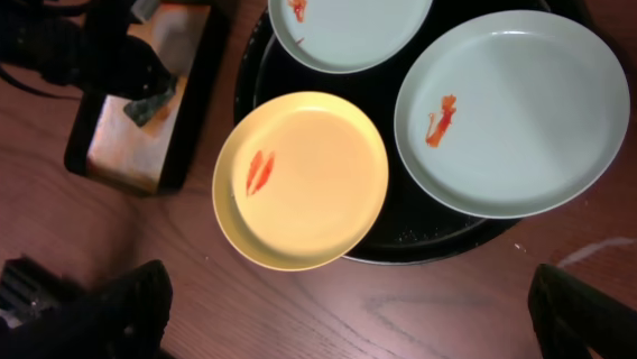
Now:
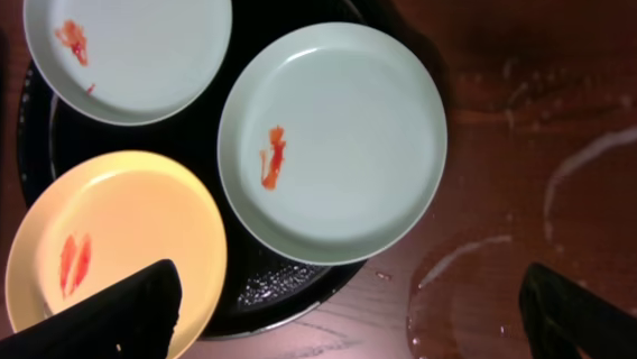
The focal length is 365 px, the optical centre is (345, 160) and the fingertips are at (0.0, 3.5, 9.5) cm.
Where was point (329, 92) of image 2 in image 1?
[508, 72]
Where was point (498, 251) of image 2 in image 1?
out of view
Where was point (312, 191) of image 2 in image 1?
[471, 155]
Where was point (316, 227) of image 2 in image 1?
[468, 185]
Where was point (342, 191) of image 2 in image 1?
[500, 160]
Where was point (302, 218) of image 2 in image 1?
[456, 175]
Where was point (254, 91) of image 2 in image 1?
[437, 61]
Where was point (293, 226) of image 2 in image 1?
[446, 180]
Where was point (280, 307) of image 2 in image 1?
[417, 251]
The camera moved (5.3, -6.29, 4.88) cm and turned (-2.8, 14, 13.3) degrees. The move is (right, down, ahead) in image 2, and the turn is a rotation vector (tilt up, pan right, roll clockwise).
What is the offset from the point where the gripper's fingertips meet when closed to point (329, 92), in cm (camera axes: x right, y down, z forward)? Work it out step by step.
Match in image 1: (508, 72)
Lens distortion: small
Without the rotation = (508, 72) rotated by (2.8, -14, -13.3) degrees = (387, 36)
Shift in x = 387 − 329 = 58 px
Pixels from centre = 387 − 345 = 42 px
Depth = (focal length × move right − pixels from centre × move ahead) / shift = (365 × 5.3 − 42 × 4.88) / 58 = (1934.5 − 204.96) / 58 = 1729.54 / 58 = 29.8 cm
Right of the camera = (x − centre x) × depth / focal length = (329 − 345) × 29.8 / 365 = -1.3 cm
Down from the camera = (y − centre y) × depth / focal length = (92 − 160) × 29.8 / 365 = -5.6 cm
Offset = (right, down, depth) − fingertips = (-1.3, -5.6, 29.8) − (0.0, 3.5, 9.5) = (-1.3, -9.1, 20.3) cm
Between the fingers? no
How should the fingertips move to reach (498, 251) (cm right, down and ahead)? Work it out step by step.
Match in image 1: out of view, so can't triangulate
Estimated depth ≈ 28.6 cm
Right of the camera = (x − centre x) × depth / focal length = (498 − 345) × 28.6 / 365 = 12.0 cm
Down from the camera = (y − centre y) × depth / focal length = (251 − 160) × 28.6 / 365 = 7.1 cm
Offset = (right, down, depth) − fingertips = (12.0, 7.1, 28.6) − (0.0, 3.5, 9.5) = (12.0, 3.6, 19.1) cm
Between the fingers? no
